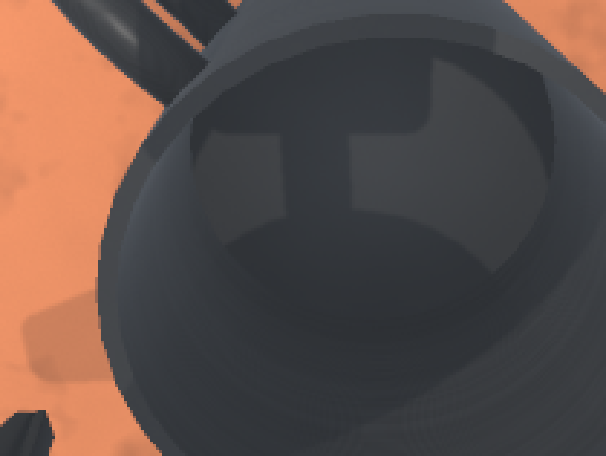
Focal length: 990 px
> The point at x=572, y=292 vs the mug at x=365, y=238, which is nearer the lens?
That would be the point at x=572, y=292.
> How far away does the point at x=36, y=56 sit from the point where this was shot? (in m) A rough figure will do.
Approximately 0.22 m.
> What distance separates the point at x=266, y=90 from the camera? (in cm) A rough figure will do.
Approximately 22 cm.
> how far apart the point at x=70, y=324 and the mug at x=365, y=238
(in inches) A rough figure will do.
Looks like 3 in.
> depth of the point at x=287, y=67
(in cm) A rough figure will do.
Roughly 22 cm.
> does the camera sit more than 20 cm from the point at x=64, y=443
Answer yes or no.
yes
